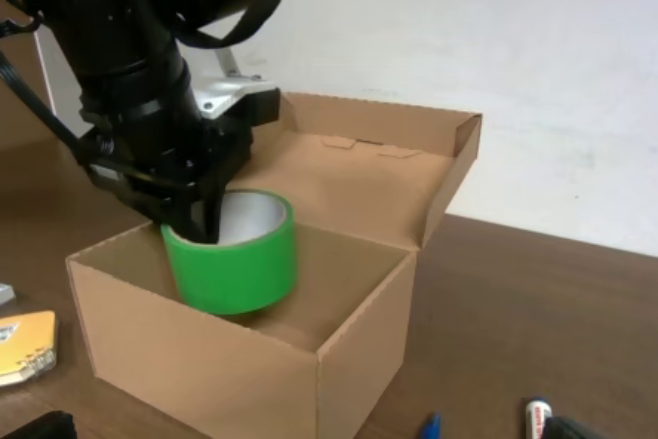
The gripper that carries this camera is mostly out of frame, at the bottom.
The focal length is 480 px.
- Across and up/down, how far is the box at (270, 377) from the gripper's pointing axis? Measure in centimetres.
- Left by 2.1 centimetres and down by 8.7 centimetres
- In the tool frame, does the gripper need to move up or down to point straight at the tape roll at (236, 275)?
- Down
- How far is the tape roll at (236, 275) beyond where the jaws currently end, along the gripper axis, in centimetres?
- 20.1 centimetres
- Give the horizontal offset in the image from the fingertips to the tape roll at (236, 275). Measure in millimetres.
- Left by 48 millimetres
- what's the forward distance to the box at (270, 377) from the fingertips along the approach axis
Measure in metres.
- 0.129 metres
